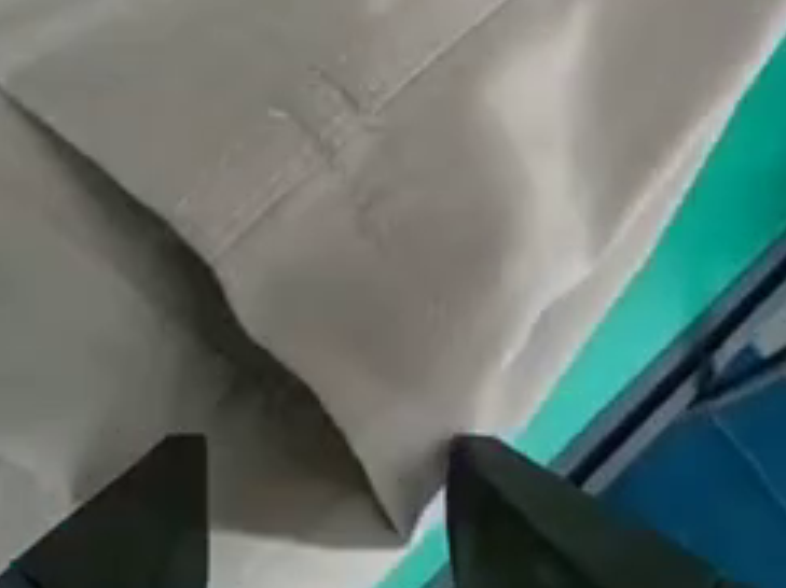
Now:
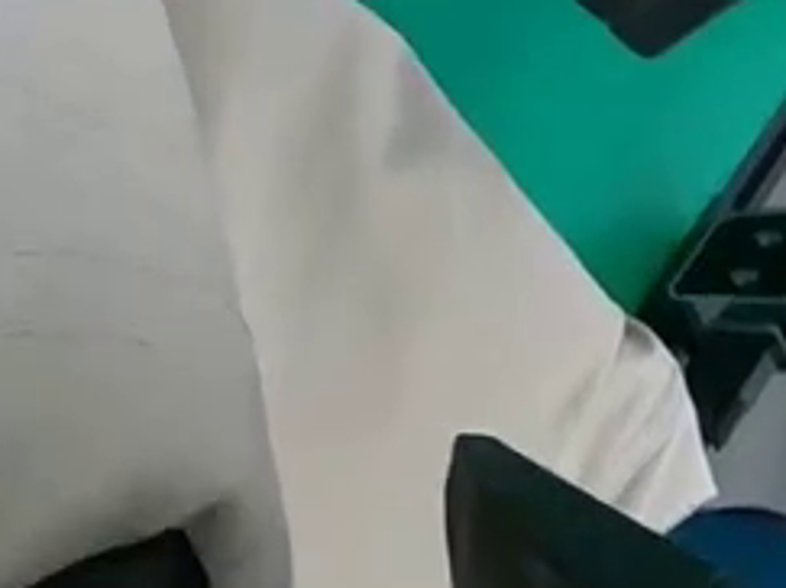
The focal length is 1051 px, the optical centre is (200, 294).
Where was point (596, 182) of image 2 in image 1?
out of view
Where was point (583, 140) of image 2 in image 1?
out of view
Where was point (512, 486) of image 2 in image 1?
on the gripper
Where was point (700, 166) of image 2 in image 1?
out of view
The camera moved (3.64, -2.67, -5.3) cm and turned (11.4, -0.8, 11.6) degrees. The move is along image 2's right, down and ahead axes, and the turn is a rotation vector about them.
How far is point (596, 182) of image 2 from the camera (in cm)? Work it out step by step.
Same point in image 1: out of view, so can't triangulate
Depth by eye: about 32.4 cm
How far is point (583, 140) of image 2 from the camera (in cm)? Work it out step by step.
Same point in image 1: out of view, so can't triangulate
Depth by eye: about 32.2 cm
